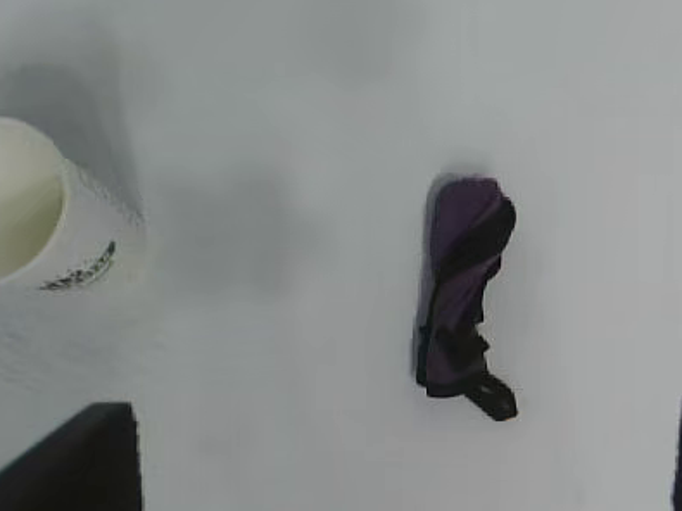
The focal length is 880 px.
the depth at the rag at x=458, y=294? (Unit: cm)

47.1

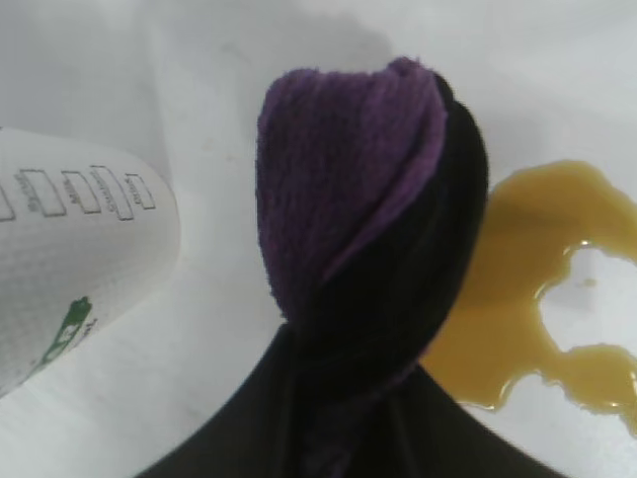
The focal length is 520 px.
the depth at point x=255, y=444? (Unit: cm)

7.3

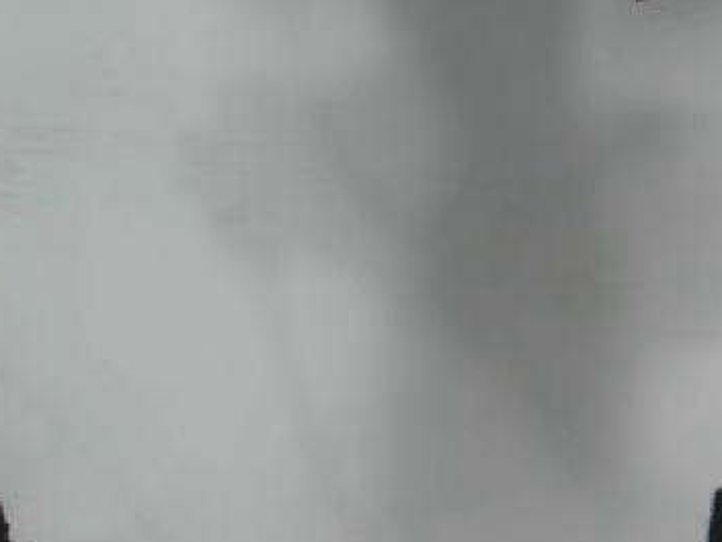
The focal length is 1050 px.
the depth at point x=634, y=380? (Unit: cm)

29.4

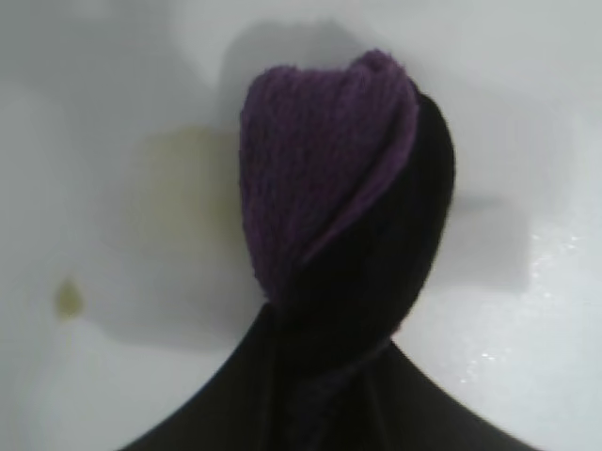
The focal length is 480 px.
the depth at the separate droplet at x=69, y=297? (Unit: cm)

14.0

